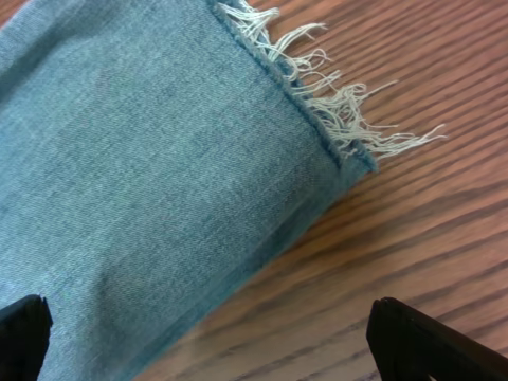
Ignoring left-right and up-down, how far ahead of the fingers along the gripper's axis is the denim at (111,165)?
It's 0.061 m.

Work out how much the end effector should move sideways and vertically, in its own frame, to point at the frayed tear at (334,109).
You'd move 0.050 m to the right and 0.043 m up.

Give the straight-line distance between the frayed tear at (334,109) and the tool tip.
About 0.093 m from the frayed tear at (334,109).

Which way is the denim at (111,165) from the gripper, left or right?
My answer: left.

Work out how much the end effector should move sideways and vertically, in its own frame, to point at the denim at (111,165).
To line the gripper up with the denim at (111,165) in its own frame, it should move 0.040 m to the left and 0.021 m up.

